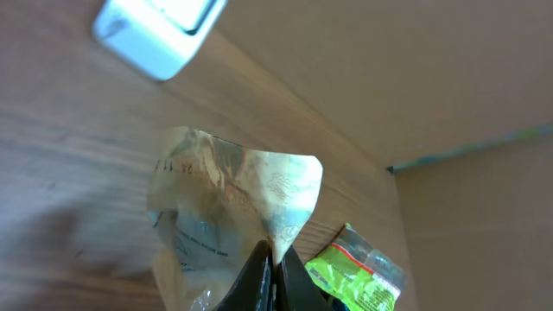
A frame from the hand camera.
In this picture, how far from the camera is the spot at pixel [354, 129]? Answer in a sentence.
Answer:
In camera coordinates, the spot at pixel [354, 129] has a depth of 66.9 cm.
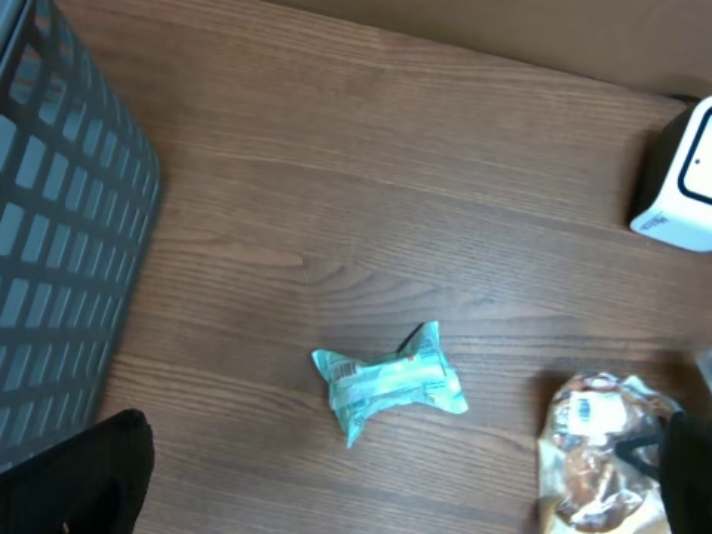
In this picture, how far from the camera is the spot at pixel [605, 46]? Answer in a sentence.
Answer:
In camera coordinates, the spot at pixel [605, 46] has a depth of 44.4 cm.
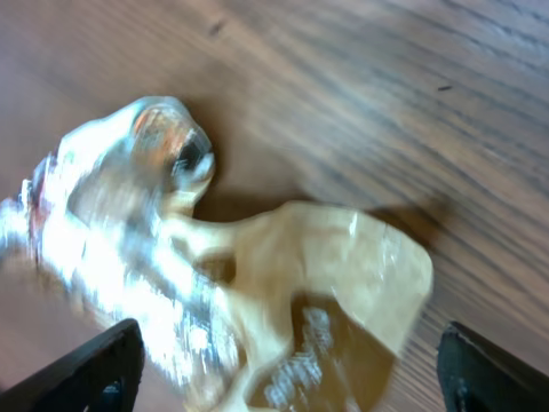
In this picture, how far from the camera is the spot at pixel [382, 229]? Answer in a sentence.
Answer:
In camera coordinates, the spot at pixel [382, 229] has a depth of 16.3 cm.
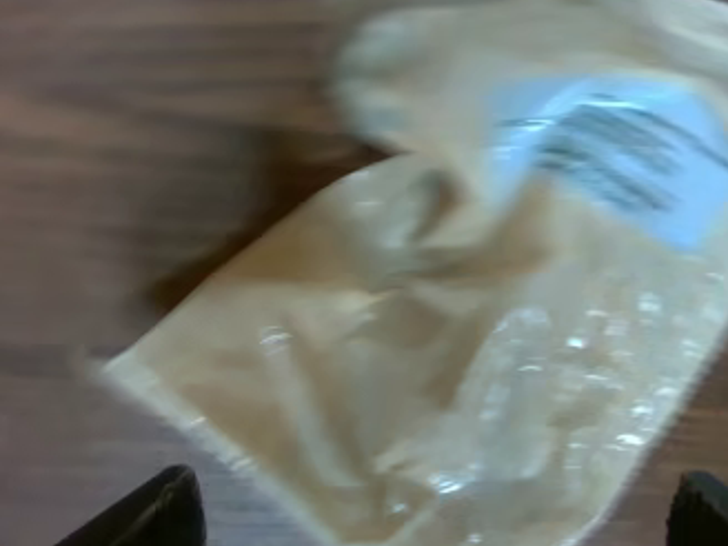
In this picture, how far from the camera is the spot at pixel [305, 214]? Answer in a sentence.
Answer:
In camera coordinates, the spot at pixel [305, 214] has a depth of 18.4 cm.
